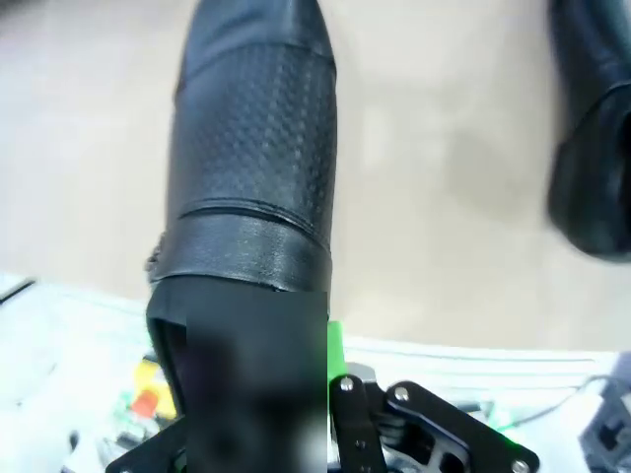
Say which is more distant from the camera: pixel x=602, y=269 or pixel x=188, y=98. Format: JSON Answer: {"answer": "pixel x=602, y=269"}
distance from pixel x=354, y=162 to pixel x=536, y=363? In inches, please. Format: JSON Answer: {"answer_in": 17.4}
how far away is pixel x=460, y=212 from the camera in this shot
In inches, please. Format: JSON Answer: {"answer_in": 10.6}
